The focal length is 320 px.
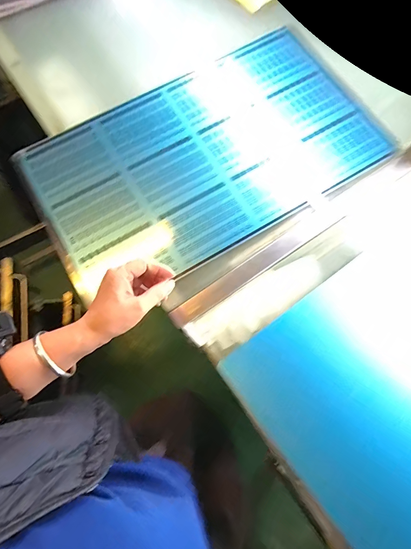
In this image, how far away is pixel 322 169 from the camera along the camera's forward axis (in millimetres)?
565

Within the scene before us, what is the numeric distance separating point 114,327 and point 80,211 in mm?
265

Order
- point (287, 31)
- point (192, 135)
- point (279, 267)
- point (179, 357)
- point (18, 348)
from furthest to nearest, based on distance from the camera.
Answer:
point (179, 357) > point (287, 31) > point (192, 135) > point (279, 267) > point (18, 348)

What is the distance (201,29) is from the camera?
709 millimetres

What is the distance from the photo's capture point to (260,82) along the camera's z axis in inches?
24.20

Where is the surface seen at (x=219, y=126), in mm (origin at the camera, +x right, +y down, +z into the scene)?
(26, -270, 586)

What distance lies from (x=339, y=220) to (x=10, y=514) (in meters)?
0.549

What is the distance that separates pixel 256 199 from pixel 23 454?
0.463 meters

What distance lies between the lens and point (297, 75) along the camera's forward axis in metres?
0.613

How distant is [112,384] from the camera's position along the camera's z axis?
120.9 cm

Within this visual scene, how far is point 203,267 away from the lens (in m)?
0.511

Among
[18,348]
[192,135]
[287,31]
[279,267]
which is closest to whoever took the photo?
[18,348]

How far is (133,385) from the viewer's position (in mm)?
1236

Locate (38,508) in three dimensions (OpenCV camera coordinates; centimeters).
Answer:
(-9.5, 13.2, 17.9)

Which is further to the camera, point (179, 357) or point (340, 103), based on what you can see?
point (179, 357)

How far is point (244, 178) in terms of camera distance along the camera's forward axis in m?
0.556

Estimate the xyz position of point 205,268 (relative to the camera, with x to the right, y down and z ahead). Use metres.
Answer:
(-0.001, -0.009, 0.511)

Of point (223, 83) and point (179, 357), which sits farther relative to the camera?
point (179, 357)

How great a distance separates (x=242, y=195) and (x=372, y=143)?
0.255 metres

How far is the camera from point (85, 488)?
205 millimetres

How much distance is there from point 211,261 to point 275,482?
40.28 inches

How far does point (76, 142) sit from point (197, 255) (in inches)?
12.06

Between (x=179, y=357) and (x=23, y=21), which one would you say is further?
(x=179, y=357)
